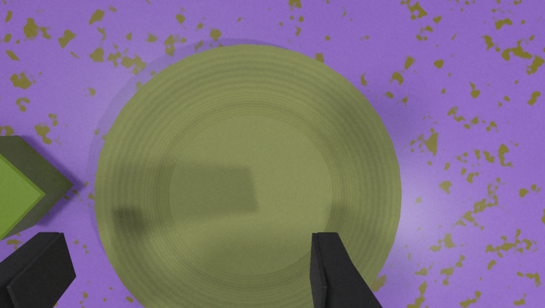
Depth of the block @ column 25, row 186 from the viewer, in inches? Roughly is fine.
About 6 in.
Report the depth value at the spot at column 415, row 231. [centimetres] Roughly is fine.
19 cm from the camera.
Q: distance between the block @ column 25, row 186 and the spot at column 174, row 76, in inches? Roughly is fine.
Around 3 in.
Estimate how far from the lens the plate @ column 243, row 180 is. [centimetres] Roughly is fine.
I'd estimate 18 cm.
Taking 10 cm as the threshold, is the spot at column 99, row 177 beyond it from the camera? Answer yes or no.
yes
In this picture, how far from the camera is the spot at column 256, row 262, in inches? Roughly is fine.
Looks like 7 in.
